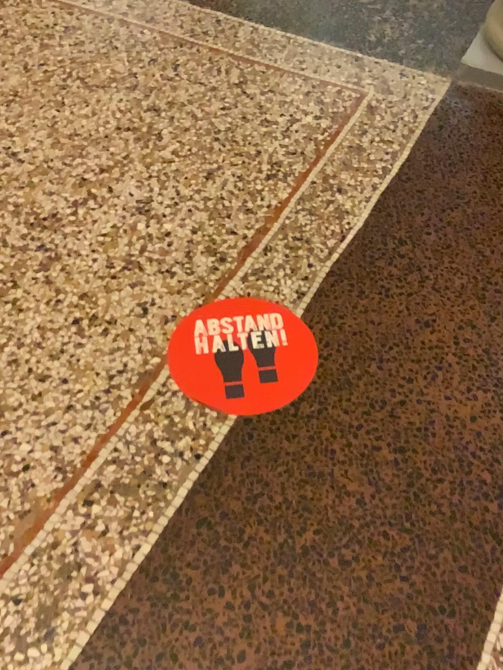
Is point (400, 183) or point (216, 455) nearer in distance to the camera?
point (216, 455)

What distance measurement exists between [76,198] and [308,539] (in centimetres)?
100

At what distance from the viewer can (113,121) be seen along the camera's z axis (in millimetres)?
2061

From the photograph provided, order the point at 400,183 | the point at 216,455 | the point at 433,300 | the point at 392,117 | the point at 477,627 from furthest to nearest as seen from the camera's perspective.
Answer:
1. the point at 392,117
2. the point at 400,183
3. the point at 433,300
4. the point at 216,455
5. the point at 477,627

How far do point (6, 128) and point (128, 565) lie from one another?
1.25m

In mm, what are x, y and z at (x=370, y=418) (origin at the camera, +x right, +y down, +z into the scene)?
(222, 156, 1457)

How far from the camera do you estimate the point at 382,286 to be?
5.51 feet

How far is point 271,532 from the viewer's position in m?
1.31

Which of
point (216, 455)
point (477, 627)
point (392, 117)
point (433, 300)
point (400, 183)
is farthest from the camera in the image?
point (392, 117)

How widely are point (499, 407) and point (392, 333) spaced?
257mm

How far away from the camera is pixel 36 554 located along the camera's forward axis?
1.29 m

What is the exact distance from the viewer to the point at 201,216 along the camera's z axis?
182 centimetres

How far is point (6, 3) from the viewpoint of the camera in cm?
246

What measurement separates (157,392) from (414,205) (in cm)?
79

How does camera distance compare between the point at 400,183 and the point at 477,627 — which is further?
the point at 400,183

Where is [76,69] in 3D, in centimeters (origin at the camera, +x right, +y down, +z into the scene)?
(-49, -74, 222)

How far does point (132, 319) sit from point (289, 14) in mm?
1333

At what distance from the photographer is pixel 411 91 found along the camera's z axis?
2.18 m

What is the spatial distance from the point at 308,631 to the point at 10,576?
0.48 meters

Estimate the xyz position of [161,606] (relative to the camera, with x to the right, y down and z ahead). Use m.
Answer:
(-0.14, 0.42, 1.23)

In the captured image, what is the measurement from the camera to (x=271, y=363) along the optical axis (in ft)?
5.05

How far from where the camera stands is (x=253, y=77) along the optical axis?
7.29 feet
